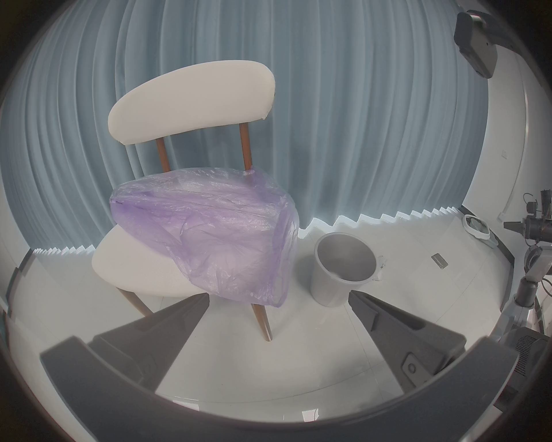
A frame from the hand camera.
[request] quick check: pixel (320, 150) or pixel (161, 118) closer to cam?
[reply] pixel (161, 118)
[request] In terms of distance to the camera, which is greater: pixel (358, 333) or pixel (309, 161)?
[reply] pixel (309, 161)
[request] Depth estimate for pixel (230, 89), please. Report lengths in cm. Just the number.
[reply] 29.1
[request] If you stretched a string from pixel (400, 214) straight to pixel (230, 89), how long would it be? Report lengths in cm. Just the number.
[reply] 148.6
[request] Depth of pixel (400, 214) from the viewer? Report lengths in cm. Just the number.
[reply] 108.2
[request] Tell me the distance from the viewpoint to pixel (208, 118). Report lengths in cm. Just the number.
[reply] 35.3
